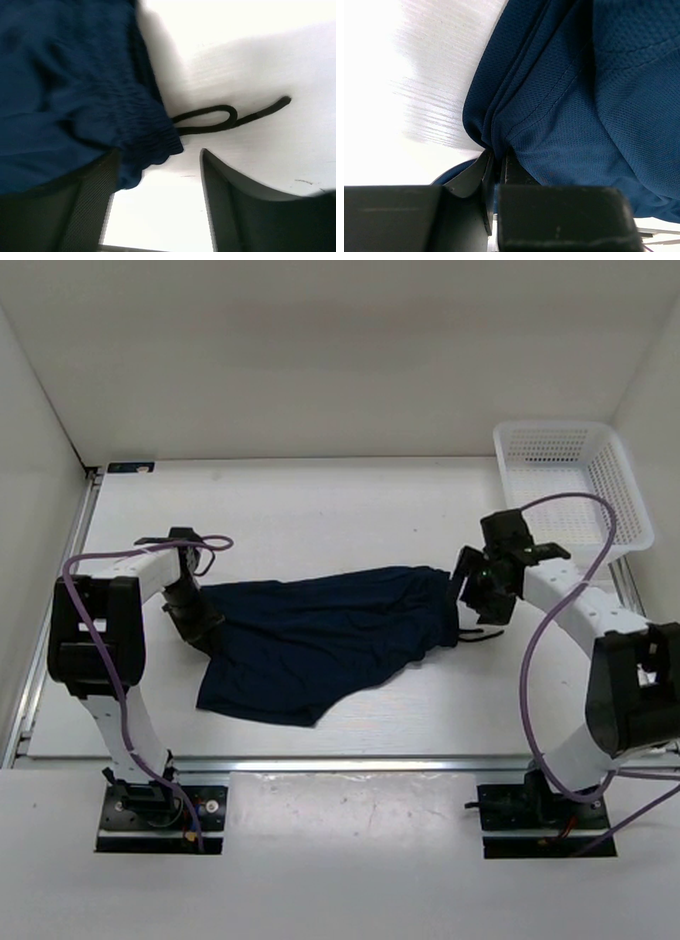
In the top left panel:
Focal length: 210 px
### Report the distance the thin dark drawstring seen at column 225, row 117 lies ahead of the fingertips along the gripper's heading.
44 millimeters.

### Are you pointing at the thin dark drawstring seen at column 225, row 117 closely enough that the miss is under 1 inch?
No.

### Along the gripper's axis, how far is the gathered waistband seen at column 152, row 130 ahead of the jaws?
38 millimeters.

